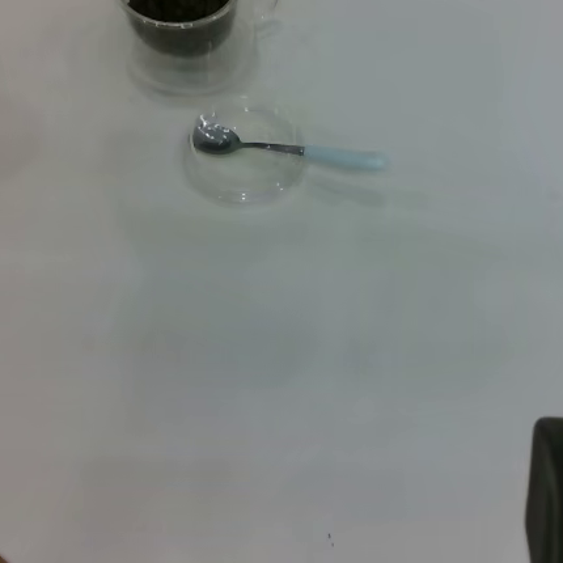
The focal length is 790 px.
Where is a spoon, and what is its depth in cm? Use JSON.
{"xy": [212, 138], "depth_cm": 56.3}
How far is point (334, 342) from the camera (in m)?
0.494
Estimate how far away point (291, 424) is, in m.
0.467
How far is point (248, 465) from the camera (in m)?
0.454
